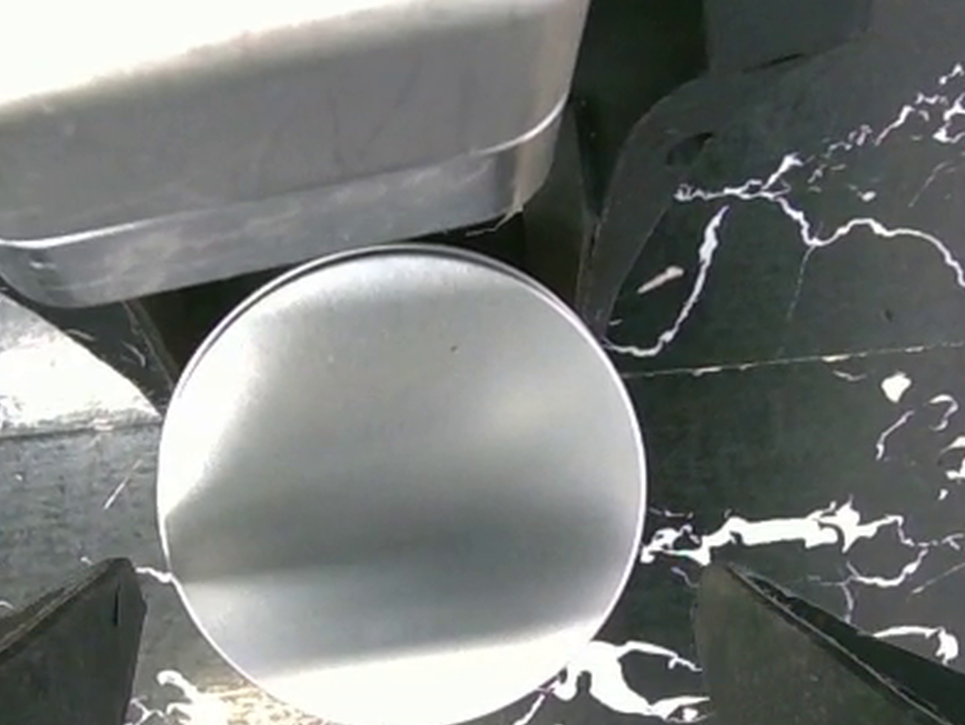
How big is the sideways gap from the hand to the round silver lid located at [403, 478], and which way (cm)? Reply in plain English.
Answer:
0.2 centimetres left to line up with the round silver lid located at [403, 478].
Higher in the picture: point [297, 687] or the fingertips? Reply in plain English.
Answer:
In the picture, the fingertips appear higher than point [297, 687].
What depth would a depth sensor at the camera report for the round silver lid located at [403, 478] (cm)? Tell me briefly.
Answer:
Estimated at 15.9 centimetres.
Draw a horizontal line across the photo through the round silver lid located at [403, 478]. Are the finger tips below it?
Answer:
Yes.
